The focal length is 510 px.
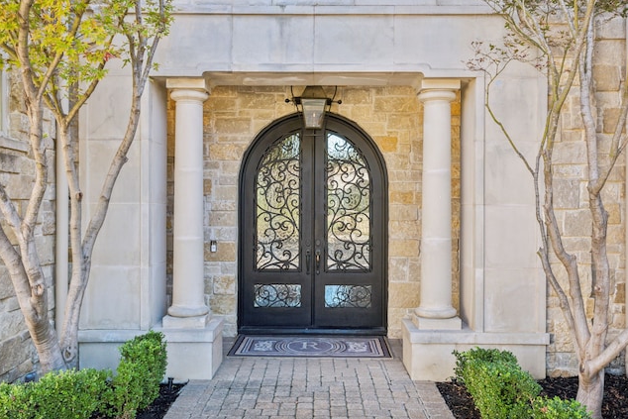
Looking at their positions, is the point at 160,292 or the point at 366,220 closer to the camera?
the point at 160,292

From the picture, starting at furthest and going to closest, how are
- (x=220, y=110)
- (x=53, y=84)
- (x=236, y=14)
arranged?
(x=220, y=110) > (x=236, y=14) > (x=53, y=84)

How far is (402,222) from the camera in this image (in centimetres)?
637

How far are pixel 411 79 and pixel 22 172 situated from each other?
3.80 m

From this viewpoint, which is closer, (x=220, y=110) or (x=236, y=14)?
(x=236, y=14)

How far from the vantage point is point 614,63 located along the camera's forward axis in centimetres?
508

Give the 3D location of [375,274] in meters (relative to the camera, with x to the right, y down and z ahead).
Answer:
(0.79, 0.84, 6.55)

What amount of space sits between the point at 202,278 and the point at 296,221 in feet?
5.21

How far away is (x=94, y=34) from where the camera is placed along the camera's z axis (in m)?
3.32

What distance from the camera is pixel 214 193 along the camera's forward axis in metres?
6.39

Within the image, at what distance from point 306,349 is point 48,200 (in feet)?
10.4

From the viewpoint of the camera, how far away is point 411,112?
6.37 m

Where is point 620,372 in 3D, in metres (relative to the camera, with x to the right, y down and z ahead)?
(3.08, 1.64, 5.14)

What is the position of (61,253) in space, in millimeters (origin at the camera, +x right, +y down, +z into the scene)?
(-2453, 424, 4981)

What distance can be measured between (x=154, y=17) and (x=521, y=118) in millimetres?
3509

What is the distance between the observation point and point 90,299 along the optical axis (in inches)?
200

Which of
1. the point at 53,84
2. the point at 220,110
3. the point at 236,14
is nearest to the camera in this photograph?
the point at 53,84

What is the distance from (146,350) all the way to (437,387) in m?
2.68

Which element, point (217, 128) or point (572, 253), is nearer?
point (572, 253)

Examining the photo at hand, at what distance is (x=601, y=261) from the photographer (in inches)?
150

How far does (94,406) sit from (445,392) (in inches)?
118

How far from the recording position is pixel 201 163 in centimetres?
532

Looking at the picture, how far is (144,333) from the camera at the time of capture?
5031mm
